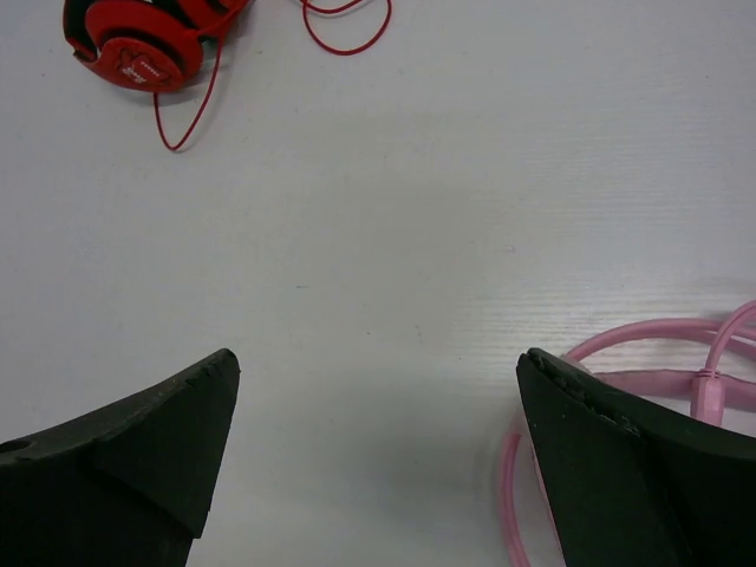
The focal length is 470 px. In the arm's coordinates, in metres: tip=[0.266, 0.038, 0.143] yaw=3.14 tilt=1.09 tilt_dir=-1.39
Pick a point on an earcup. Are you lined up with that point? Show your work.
Earcup: pixel (150, 52)
Where the gripper would land if lowered straight down: (461, 377)
Gap right in the image ≈ -0.214 m
Gap up in the image ≈ 0.246 m
Image right, in the arm's axes = (cos(yaw), sin(yaw)) = (cos(3.14), sin(3.14)) = (-1.000, 0.002)
Image up, in the arm's axes = (-sin(yaw), cos(yaw)) = (-0.002, -1.000)
Move = gap right * image right + gap up * image up = -0.214 * (-1.000, 0.002) + 0.246 * (-0.002, -1.000) = (0.214, -0.246) m
Target = tip + move = (0.266, 0.038) + (0.214, -0.246) = (0.480, -0.208) m
Length of the move = sqrt(0.214^2 + (-0.246)^2) = 0.326 m
Lined up (within 0.02 m)? 0.326 >= 0.02, so no
